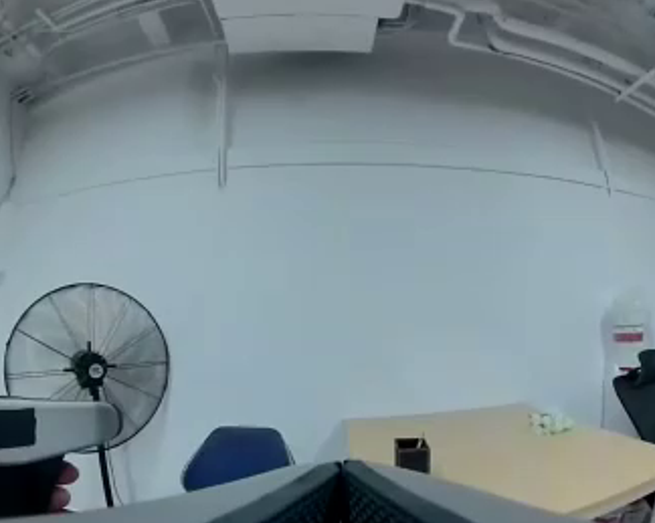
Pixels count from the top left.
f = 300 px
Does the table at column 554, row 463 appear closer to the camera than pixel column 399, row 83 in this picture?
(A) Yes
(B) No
A
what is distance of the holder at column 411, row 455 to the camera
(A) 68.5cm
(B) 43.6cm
A
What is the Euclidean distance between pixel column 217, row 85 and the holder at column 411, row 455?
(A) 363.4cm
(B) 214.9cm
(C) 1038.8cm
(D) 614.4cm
B
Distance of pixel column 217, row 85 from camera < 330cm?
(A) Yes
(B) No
A
